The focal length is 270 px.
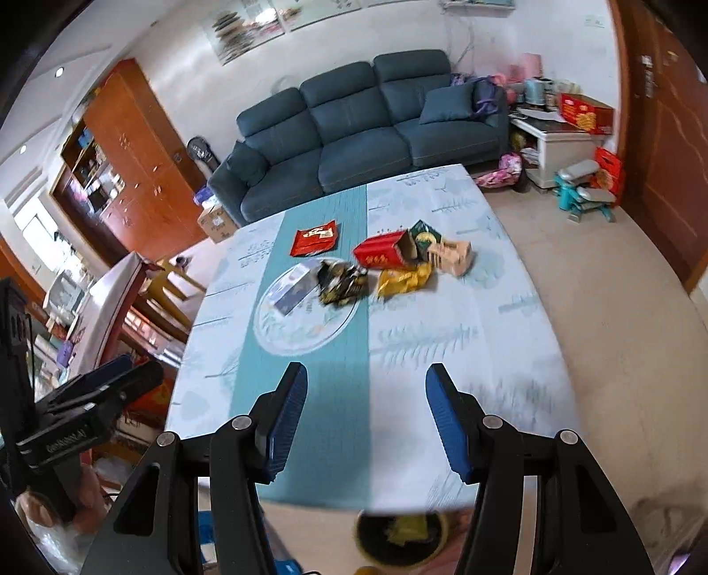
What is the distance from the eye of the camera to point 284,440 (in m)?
0.083

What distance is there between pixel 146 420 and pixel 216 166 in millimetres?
2215

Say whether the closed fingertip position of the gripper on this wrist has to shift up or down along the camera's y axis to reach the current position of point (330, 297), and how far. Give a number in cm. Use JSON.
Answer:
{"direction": "up", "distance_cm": 4.5}

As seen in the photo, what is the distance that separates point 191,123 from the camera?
1.691 metres

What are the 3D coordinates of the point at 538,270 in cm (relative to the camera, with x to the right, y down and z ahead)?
(82.0, -15.4, 109.7)

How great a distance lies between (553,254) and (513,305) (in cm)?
109.9

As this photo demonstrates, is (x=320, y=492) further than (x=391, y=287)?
No

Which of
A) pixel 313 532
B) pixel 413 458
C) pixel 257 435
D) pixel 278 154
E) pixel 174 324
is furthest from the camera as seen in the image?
pixel 278 154

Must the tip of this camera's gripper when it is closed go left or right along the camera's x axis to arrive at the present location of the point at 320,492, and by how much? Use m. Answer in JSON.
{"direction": "left", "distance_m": 0.056}

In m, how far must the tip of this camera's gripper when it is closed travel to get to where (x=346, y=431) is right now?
0.221

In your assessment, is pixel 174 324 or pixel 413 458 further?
pixel 174 324

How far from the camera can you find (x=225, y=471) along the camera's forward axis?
57 mm

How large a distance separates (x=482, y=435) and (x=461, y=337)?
28.1cm

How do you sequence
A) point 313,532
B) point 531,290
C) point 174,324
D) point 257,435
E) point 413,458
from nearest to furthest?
point 257,435, point 413,458, point 531,290, point 313,532, point 174,324

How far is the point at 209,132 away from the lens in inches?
71.12

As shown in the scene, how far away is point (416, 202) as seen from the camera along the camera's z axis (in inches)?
21.58

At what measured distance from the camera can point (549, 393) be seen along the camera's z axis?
0.259m

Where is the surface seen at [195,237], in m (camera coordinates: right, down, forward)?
(-1.742, -0.678, 2.345)

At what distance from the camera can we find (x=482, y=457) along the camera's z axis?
0.067 metres

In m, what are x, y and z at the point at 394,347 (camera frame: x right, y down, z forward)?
(0.039, 0.060, 0.364)

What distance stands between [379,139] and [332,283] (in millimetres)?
1560

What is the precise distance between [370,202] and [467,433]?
0.586 m

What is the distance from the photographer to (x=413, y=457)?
270 millimetres

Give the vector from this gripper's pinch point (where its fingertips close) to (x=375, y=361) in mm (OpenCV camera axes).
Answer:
(13, 41, 231)

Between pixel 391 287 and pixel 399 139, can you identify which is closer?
pixel 391 287

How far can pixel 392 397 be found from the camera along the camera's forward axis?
0.322 m

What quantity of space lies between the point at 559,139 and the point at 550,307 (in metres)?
1.082
